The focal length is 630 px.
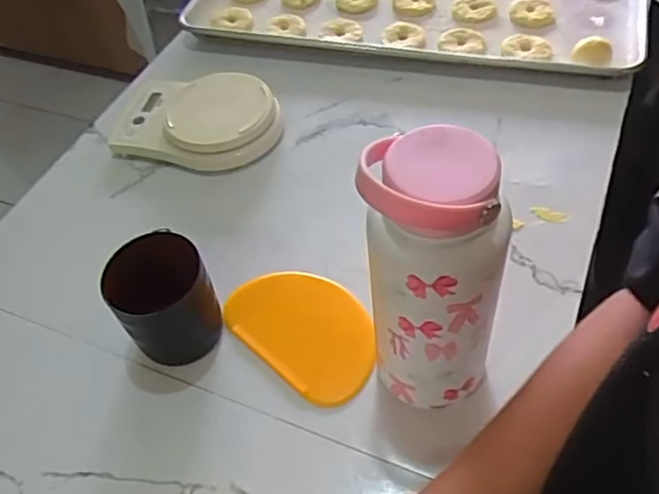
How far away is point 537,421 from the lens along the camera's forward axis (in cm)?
31.6

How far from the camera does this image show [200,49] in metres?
0.848

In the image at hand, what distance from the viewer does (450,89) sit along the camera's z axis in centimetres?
76.6

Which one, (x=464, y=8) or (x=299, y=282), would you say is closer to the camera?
(x=299, y=282)

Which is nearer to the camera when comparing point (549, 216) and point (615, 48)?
point (549, 216)

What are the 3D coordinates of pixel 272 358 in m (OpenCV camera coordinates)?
(-0.050, 0.097, 0.549)

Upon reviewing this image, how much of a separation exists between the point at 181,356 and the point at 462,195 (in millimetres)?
315

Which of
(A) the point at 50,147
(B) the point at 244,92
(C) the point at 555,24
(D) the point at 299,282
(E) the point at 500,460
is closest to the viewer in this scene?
(E) the point at 500,460

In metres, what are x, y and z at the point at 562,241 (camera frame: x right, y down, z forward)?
(0.221, -0.005, 0.597)

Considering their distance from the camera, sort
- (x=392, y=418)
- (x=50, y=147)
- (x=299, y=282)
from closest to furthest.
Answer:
(x=392, y=418), (x=299, y=282), (x=50, y=147)

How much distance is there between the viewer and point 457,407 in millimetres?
504

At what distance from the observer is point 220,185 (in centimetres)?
69.4

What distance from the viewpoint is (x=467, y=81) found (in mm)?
767

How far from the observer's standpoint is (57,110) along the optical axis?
7.135 ft

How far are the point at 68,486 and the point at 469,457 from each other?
0.339 meters

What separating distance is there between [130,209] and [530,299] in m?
0.431

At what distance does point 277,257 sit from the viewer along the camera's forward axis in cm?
63.1

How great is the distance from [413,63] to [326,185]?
0.226 m

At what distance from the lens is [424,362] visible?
1.469 feet

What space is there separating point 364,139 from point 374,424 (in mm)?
336

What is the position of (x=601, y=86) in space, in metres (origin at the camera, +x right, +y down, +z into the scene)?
(0.317, -0.186, 0.730)

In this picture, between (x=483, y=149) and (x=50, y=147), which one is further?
(x=50, y=147)

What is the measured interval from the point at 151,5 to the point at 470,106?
1.208 m
